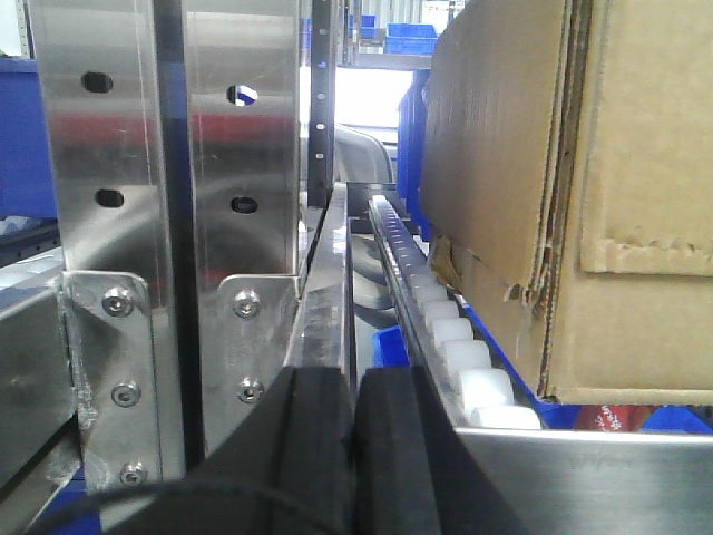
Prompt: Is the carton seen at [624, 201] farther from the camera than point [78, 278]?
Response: No.

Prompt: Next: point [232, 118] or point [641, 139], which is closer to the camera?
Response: Point [641, 139].

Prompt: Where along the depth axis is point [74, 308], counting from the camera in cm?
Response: 26.2 centimeters.

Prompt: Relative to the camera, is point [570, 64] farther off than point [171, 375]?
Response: No.

